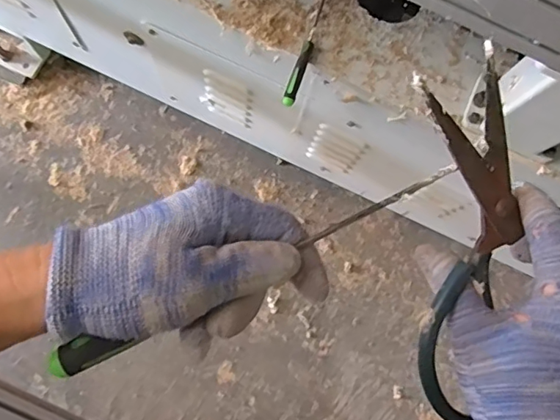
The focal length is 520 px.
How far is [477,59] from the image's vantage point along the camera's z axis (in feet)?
2.183

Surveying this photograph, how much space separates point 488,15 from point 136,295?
15.13 inches

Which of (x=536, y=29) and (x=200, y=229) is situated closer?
(x=200, y=229)

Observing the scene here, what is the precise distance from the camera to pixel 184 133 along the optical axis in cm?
123.6

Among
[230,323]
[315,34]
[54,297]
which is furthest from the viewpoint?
[315,34]

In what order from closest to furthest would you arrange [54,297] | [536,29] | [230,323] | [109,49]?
[54,297] → [230,323] → [536,29] → [109,49]

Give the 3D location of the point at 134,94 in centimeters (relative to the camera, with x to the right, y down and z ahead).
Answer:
(-35.6, -28.6, 126.8)

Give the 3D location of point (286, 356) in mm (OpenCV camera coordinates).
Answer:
(16, 323, 1160)

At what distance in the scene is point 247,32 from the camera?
64.8 cm

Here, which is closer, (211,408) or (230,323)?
(230,323)

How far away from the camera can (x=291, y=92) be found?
63.0cm

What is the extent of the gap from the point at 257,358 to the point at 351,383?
21.4 cm

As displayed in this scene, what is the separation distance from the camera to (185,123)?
1.239 meters

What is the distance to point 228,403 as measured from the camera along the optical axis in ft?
3.752

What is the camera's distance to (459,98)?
65.4 cm

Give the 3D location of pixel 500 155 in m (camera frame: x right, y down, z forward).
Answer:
(0.118, -0.029, 0.272)

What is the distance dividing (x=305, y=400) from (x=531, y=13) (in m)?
0.943

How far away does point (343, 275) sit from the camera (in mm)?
1188

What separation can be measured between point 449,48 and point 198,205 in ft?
1.785

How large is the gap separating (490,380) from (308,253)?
11.0cm

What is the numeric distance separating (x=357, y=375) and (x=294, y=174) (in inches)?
18.75

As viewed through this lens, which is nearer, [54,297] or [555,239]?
[54,297]

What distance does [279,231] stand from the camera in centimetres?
25.0
